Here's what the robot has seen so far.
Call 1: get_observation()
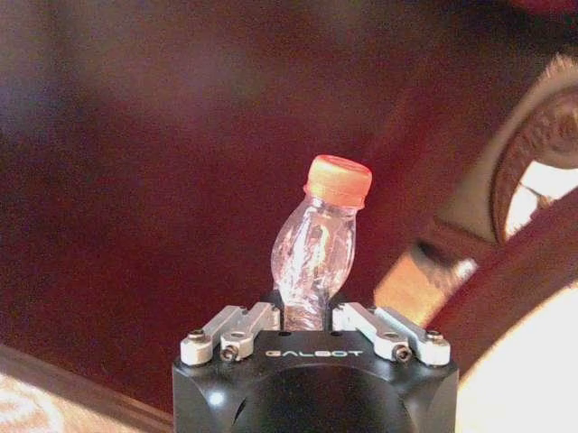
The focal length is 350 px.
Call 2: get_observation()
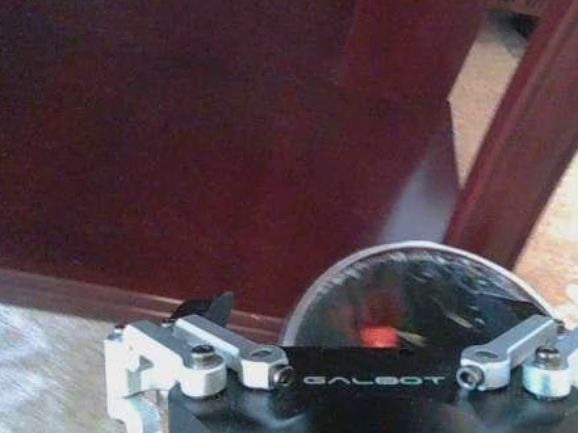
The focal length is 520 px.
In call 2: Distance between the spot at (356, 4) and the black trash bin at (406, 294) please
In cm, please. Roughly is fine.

About 46 centimetres apart.

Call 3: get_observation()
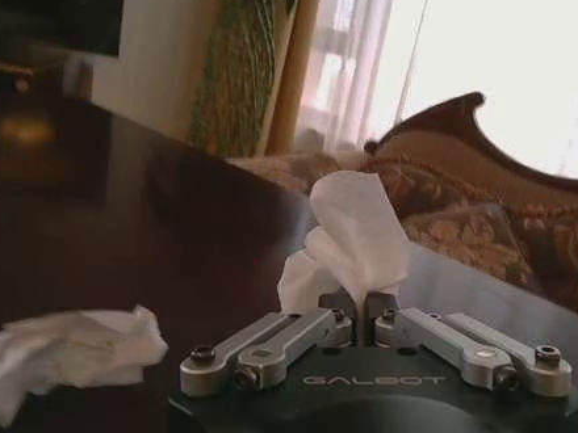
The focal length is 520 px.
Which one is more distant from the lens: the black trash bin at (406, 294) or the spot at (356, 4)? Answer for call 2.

The spot at (356, 4) lies farther out.

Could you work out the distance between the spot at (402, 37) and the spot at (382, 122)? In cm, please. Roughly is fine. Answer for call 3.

About 41 centimetres, straight-line.

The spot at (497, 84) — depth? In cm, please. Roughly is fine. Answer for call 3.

It's about 209 centimetres away.

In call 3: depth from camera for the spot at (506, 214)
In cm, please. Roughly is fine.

135 centimetres or so.

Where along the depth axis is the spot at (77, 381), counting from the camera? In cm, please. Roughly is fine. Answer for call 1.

It's 50 centimetres away.

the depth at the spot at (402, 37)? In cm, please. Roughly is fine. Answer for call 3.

The depth is 233 centimetres.

